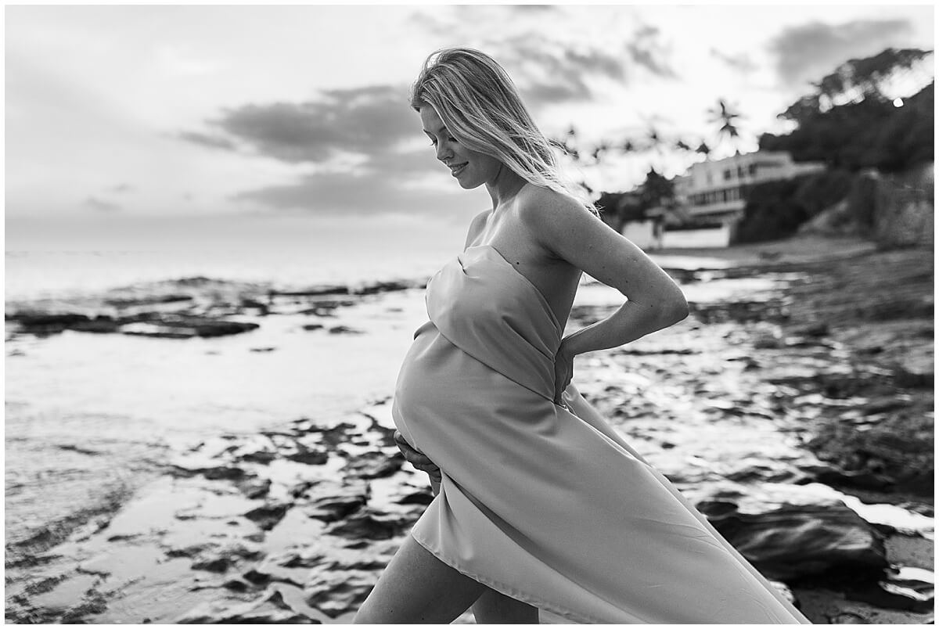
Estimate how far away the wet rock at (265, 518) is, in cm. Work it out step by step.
Endpoints: (244, 514), (286, 512)
Real span ≈ 25.7 cm
Span in the image = √((286 - 244)² + (514 - 512)²) = 42 px
Focal length ≈ 730 px
Distance = focal length · real span / span in the image = 730 · 25.7 / 42 = 446.7 cm
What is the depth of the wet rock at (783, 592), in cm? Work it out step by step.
Endpoints: (771, 580), (798, 608)
Real span ≈ 16.4 cm
Span in the image = √((798 - 771)² + (608 - 580)²) = 39 px
Distance = focal length · real span / span in the image = 730 · 16.4 / 39 = 307.0 cm
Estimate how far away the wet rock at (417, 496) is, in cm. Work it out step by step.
Endpoints: (396, 503), (432, 491)
Real span ≈ 23.6 cm
Span in the image = √((432 - 396)² + (503 - 491)²) = 38 px
Distance = focal length · real span / span in the image = 730 · 23.6 / 38 = 453.4 cm
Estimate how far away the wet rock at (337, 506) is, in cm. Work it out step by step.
Endpoints: (307, 513), (367, 500)
Real span ≈ 37.7 cm
Span in the image = √((367 - 307)² + (513 - 500)²) = 61 px
Distance = focal length · real span / span in the image = 730 · 37.7 / 61 = 451.2 cm
